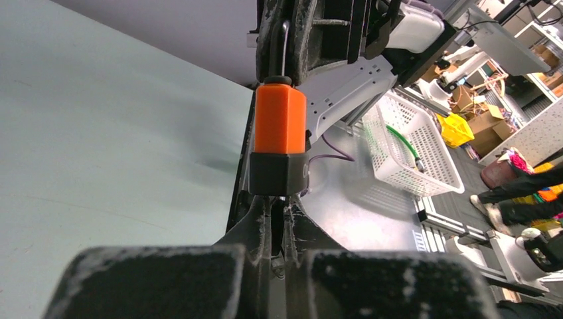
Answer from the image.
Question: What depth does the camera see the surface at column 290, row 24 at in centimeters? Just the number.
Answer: 11.4

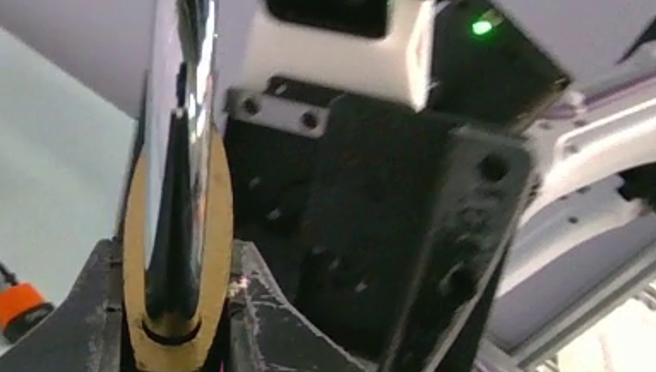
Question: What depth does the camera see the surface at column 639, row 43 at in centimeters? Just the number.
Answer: 50.8

